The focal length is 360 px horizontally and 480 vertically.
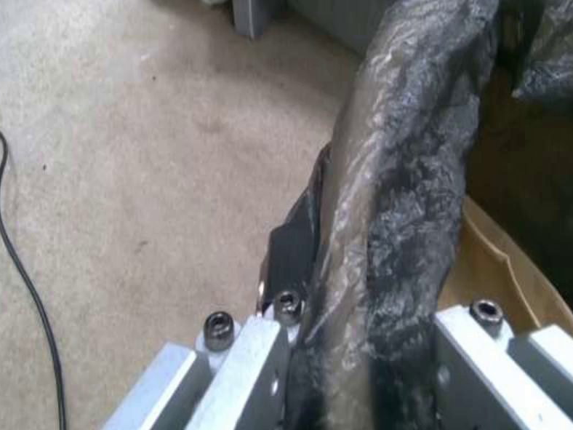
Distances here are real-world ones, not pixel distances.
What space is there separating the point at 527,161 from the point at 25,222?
1.917ft

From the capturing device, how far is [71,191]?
0.53m

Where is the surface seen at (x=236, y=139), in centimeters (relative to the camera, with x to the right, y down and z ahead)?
(-8.3, -9.5, 59.8)

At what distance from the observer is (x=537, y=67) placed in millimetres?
140

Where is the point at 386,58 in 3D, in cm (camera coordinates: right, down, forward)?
(3.3, -3.9, 11.6)

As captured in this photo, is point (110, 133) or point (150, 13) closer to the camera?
point (110, 133)

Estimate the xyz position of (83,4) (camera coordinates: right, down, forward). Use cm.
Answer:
(-42.8, -33.2, 74.9)

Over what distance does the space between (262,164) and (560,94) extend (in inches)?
18.06

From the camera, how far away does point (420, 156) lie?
10.6 cm

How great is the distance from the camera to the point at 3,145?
0.56m

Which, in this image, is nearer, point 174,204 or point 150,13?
point 174,204

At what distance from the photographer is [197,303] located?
46.1cm

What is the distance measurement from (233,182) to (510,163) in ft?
1.40

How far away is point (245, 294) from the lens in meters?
0.46

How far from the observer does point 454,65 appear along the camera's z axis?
4.56 inches

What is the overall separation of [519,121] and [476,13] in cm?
6.0

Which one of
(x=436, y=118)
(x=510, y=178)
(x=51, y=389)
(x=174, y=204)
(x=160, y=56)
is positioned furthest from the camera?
(x=160, y=56)

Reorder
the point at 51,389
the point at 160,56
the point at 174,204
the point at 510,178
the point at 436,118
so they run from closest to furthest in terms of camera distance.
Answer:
the point at 436,118, the point at 510,178, the point at 51,389, the point at 174,204, the point at 160,56

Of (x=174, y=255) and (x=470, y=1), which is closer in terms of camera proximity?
(x=470, y=1)

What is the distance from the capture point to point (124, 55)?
2.239ft

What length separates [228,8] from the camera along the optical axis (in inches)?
30.70

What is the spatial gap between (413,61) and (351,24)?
653 millimetres

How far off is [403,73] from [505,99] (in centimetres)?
7.6
